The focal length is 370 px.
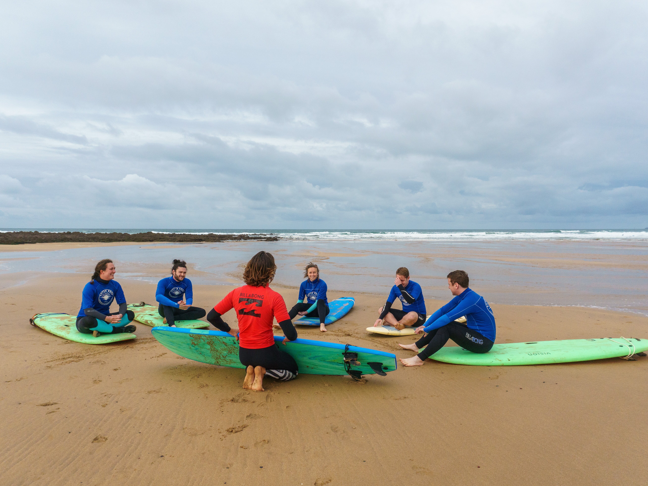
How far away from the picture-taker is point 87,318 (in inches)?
224

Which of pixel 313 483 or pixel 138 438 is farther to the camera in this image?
pixel 138 438

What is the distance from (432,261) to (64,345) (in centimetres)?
1568

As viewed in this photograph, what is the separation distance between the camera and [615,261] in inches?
667

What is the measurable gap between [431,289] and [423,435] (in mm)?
8118

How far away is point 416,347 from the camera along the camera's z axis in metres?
5.17

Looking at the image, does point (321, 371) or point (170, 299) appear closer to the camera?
point (321, 371)

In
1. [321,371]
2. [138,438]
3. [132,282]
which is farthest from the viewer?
[132,282]

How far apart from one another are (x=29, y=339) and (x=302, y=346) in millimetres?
4652

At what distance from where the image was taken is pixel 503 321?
6.93 meters

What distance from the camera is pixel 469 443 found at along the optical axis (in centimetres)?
295

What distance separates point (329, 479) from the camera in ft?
8.35

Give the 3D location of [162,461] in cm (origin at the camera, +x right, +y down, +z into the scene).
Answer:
(-120, 163, 274)

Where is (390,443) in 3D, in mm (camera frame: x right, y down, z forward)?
(542, 1630, 2950)

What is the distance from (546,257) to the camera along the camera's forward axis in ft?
64.0

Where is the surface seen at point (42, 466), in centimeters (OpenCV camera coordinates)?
(-202, 161, 268)

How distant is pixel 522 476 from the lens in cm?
256

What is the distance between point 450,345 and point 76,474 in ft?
15.5

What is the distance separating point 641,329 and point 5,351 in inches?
393

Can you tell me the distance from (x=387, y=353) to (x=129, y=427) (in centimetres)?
252

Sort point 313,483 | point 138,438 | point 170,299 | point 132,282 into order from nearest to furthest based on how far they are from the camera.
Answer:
point 313,483 < point 138,438 < point 170,299 < point 132,282

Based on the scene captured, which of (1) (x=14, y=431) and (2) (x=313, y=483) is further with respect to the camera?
(1) (x=14, y=431)

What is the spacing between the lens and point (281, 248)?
28.6 m
